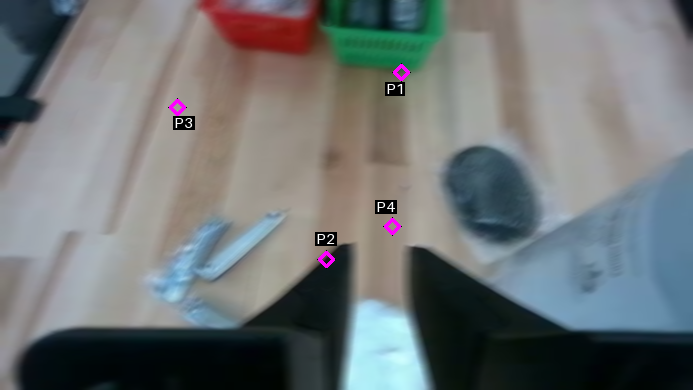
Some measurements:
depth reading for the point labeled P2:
4 in
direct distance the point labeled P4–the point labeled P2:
9 in
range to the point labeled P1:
15 in
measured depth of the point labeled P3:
14 in
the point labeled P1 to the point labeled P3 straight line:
9 in
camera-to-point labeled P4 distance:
12 in
